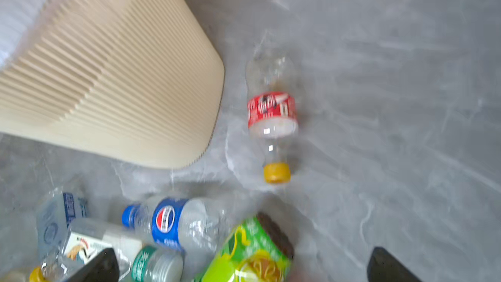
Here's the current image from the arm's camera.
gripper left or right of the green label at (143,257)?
Right
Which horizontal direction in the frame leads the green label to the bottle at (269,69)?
Right
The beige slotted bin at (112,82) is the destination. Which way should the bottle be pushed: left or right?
Left
